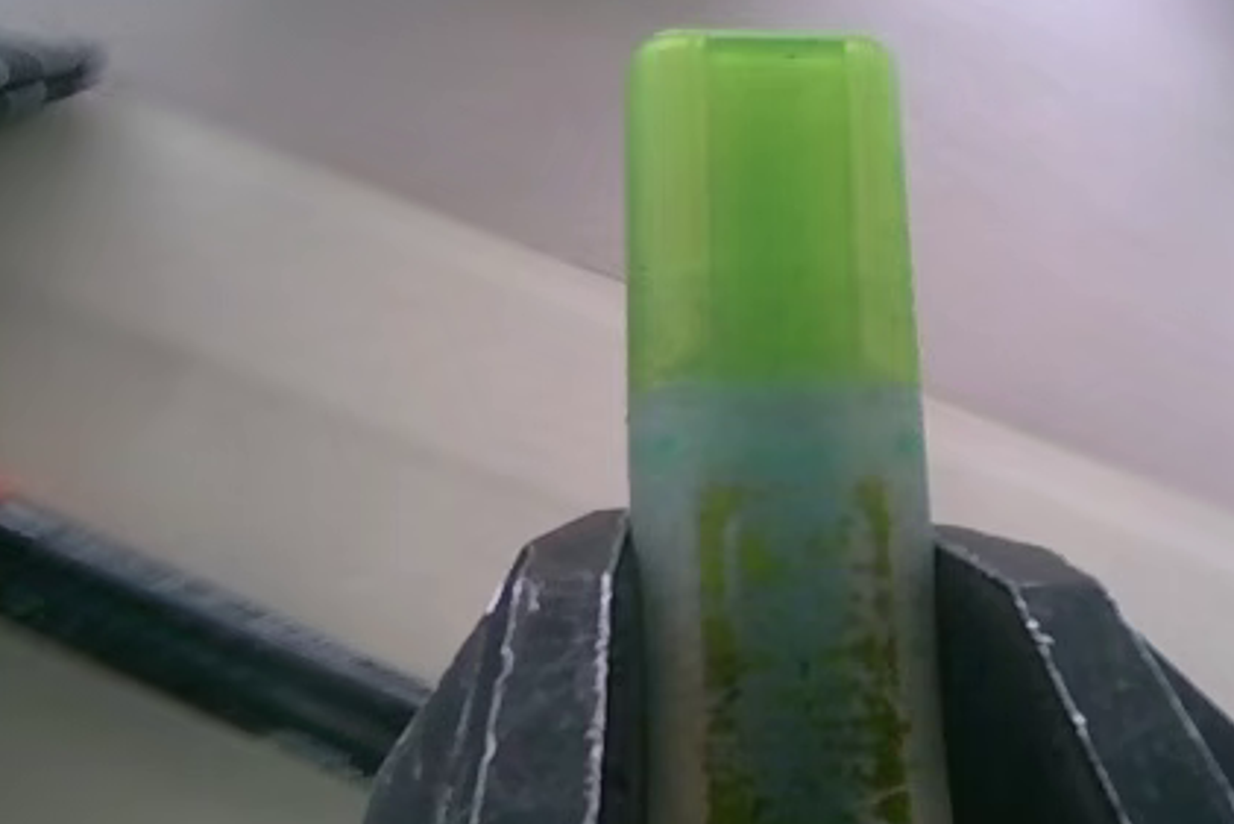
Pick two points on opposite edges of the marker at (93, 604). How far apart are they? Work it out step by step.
Real size ≈ 1.6 cm
Opposite edges: (73, 649), (120, 547)
Apparent size = √((120 − 73)² + (649 − 547)²) = 112 px
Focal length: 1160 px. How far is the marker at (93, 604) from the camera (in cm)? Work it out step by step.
Distance from the camera = focal length × real size ÷ apparent size = 1160 × 1.6 ÷ 112 = 16.6 cm
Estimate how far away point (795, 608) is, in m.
0.084
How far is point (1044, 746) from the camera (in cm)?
6.9
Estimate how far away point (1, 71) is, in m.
0.204
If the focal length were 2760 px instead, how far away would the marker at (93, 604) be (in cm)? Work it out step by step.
Distance from the camera = focal length × real size ÷ apparent size = 2760 × 1.6 ÷ 112 = 39.4 cm
